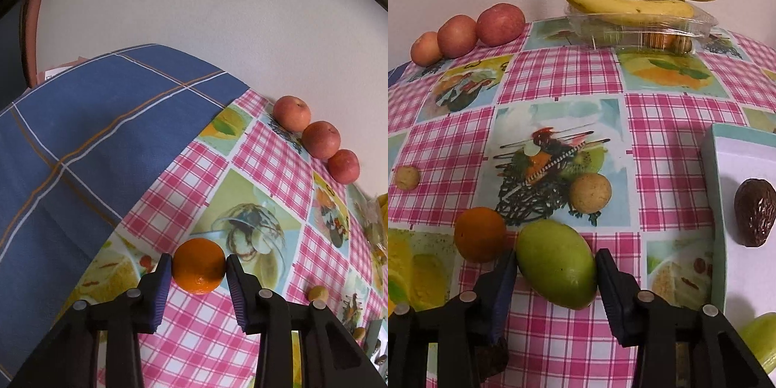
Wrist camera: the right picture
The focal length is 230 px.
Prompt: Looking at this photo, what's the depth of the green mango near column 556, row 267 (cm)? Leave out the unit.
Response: 9.7

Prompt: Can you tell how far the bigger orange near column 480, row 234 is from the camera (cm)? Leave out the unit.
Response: 11.9

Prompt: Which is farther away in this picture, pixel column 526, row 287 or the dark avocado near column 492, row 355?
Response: pixel column 526, row 287

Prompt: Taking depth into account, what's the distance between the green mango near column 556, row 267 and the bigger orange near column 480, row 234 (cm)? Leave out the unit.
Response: 5.3

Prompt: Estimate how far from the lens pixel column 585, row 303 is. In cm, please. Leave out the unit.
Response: 10.2

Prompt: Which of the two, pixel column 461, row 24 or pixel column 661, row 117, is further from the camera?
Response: pixel column 461, row 24

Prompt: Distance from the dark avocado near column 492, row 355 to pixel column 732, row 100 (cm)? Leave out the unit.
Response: 28.5

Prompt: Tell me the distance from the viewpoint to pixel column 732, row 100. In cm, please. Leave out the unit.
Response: 17.9

